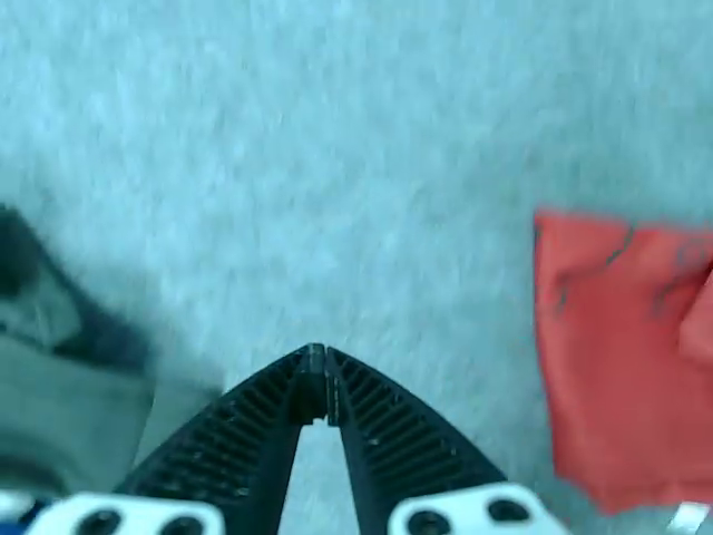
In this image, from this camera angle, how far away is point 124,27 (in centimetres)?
28.7

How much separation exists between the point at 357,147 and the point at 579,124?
0.13 metres

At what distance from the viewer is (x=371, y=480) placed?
0.08 m

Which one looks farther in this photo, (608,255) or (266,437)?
(608,255)

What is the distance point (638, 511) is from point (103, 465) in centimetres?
28.5

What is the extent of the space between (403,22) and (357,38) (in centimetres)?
2.8

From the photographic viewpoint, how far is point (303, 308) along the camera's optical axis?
0.927ft

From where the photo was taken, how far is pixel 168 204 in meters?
0.28

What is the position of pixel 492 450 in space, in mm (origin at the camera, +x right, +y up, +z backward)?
(82, -104, -281)

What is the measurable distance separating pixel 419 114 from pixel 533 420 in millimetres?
182

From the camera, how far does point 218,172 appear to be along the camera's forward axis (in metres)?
0.28

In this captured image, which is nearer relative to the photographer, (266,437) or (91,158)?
(266,437)

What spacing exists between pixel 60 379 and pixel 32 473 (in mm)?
48

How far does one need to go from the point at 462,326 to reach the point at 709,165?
16.6 cm

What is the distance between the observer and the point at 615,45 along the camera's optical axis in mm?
287

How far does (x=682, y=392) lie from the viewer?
0.887 feet

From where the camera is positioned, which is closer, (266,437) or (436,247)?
(266,437)

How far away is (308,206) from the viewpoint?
28.4 cm

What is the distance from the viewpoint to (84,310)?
0.929 ft

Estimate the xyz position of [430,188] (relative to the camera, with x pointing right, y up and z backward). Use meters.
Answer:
(0.048, 0.042, -0.285)

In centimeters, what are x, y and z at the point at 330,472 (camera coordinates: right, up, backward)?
(-0.8, -11.5, -28.1)
